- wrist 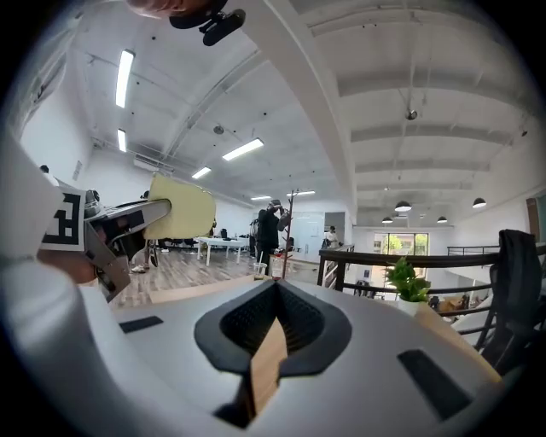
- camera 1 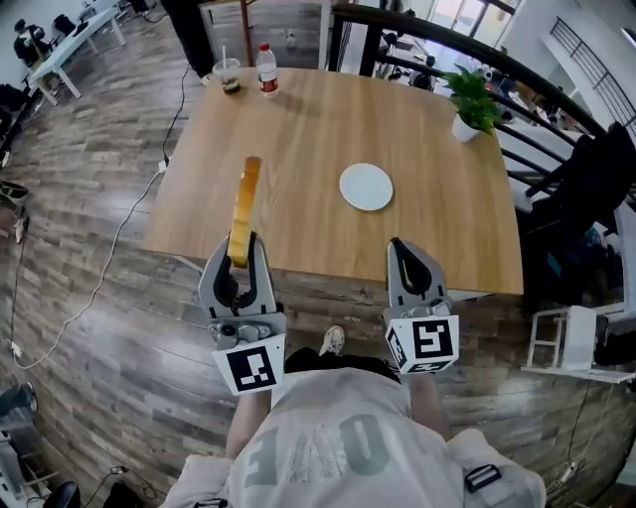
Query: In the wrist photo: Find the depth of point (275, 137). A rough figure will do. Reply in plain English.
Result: About 3.3 m from the camera.
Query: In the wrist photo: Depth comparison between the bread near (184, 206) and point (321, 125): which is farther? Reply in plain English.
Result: Point (321, 125) is more distant.
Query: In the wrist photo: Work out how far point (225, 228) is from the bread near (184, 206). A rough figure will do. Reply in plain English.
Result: About 6.7 m apart.
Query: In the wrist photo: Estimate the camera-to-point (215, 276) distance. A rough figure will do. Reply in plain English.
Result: Point (215, 276) sits about 2.7 m away.
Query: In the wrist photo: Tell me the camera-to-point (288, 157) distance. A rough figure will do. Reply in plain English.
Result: Approximately 4.2 m.
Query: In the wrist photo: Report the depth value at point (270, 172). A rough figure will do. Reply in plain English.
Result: I'd say 5.4 m.
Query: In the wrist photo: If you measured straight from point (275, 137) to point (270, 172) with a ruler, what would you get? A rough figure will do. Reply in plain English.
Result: Around 2.2 m.
